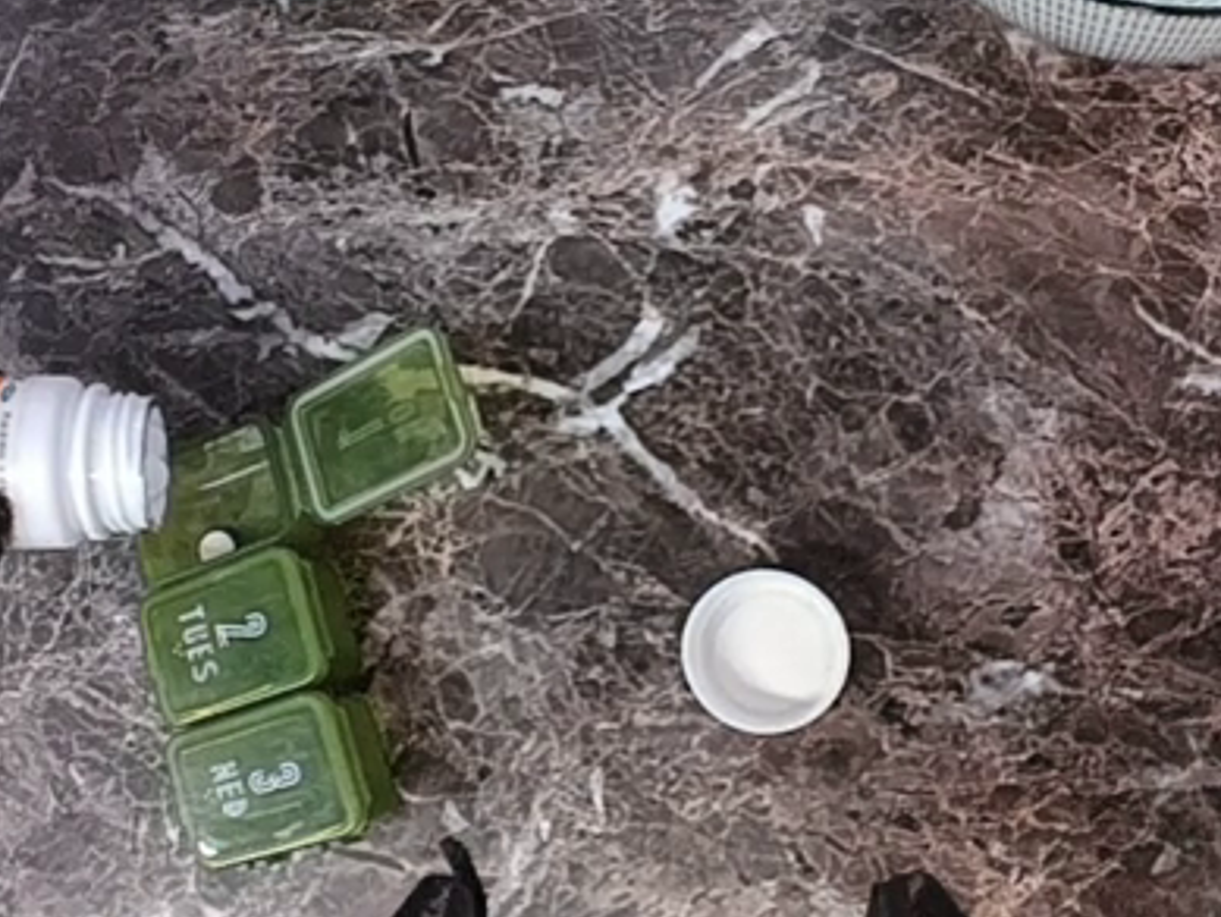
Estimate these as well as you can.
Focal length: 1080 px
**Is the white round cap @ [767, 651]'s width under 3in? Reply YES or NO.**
YES

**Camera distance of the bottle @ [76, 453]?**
6.7in

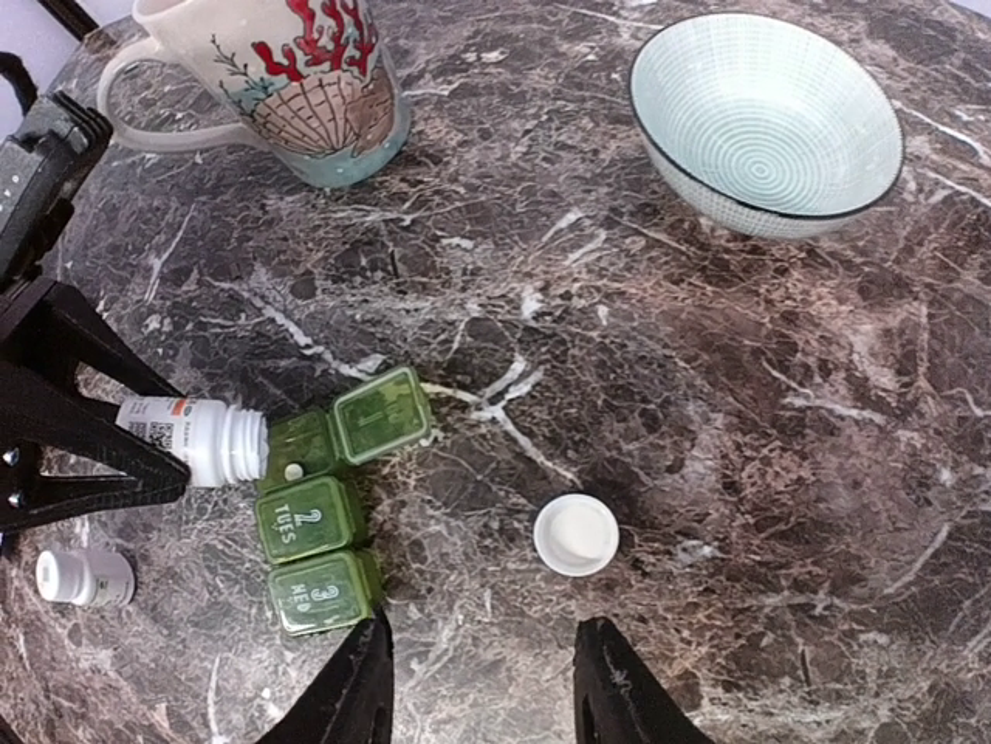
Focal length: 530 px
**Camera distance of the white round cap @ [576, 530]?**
7.2in

